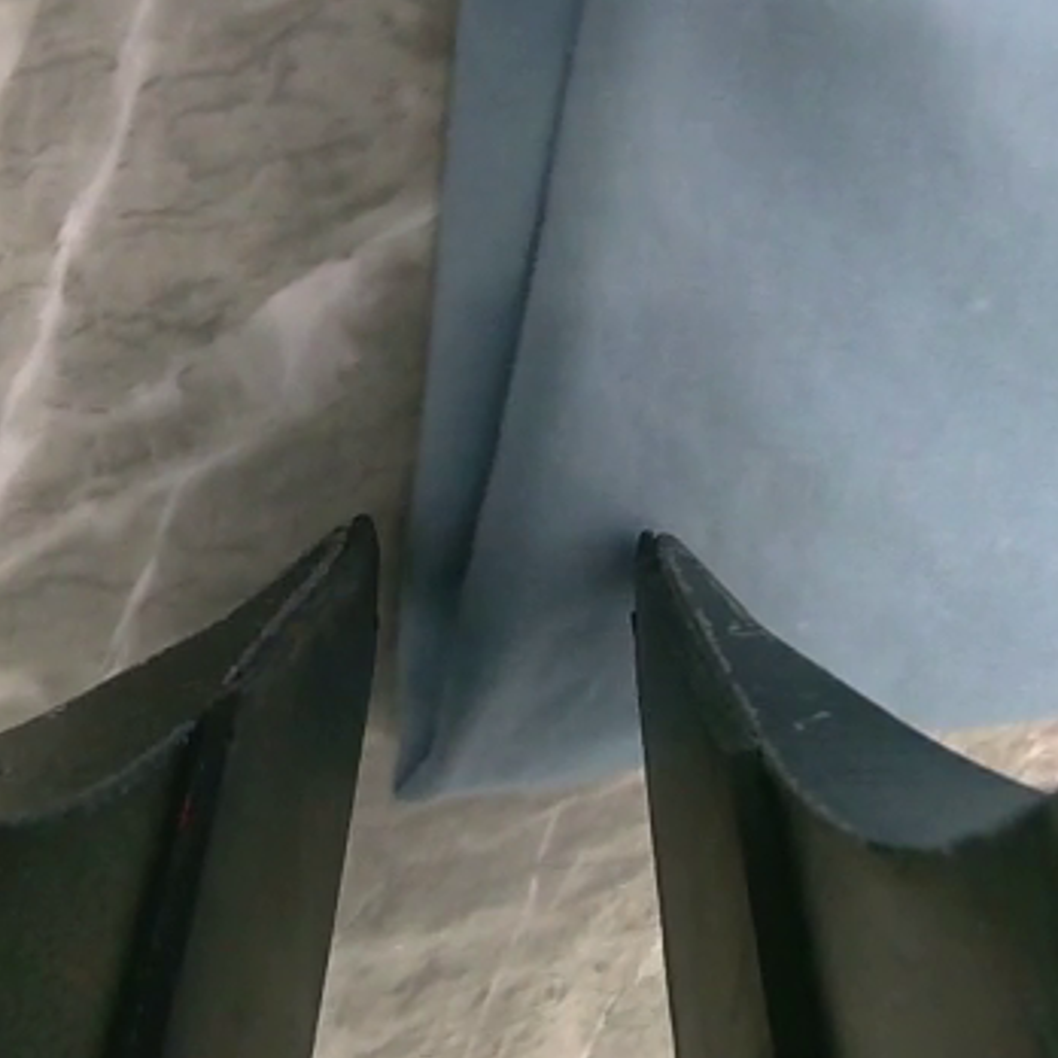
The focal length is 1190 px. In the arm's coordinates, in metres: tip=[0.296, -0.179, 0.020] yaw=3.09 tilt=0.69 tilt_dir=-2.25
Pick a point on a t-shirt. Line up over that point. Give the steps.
T-shirt: pixel (1010, 193)
Spot straight below the gripper: (488, 539)
Error right in the image ≈ 0.075 m
Error up in the image ≈ 0.041 m
Image right, in the arm's axes = (cos(yaw), sin(yaw)) = (cos(3.09), sin(3.09)) = (-0.999, 0.052)
Image up, in the arm's axes = (-sin(yaw), cos(yaw)) = (-0.052, -0.999)
Move = error right × image right + error up × image up = 0.075 × (-0.999, 0.052) + 0.041 × (-0.052, -0.999) = (-0.077, -0.037) m
Target = tip + move = (0.296, -0.179) + (-0.077, -0.037) = (0.219, -0.216) m
Distance to move = √((-0.077)² + (-0.037)²) = 0.085 m
Lined up before the move (within 0.02 m)? 0.085 ≥ 0.02, so no
